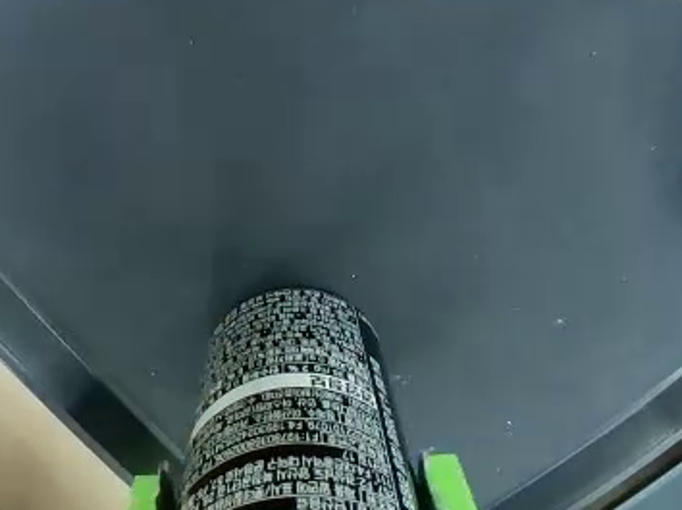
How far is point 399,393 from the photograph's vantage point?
0.716ft

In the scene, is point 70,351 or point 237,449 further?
point 70,351

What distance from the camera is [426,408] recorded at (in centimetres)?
22.1

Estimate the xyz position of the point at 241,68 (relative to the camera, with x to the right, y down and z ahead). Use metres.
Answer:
(-0.025, -0.050, 0.179)

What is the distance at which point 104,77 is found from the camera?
176mm

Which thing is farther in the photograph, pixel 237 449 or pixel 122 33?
pixel 122 33

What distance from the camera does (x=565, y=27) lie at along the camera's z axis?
0.601ft

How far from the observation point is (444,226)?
20.0 cm

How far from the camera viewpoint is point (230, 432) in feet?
0.419

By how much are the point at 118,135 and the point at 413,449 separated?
5.42 inches

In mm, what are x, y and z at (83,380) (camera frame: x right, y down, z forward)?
(-80, 39, 204)

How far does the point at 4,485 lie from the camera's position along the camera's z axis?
0.720 feet

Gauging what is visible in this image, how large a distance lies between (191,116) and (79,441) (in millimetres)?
116

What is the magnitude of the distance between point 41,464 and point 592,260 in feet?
0.644

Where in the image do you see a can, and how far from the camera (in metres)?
(291, 437), 0.120 metres

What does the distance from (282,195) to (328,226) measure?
1.6 centimetres

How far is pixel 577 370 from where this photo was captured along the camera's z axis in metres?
0.222
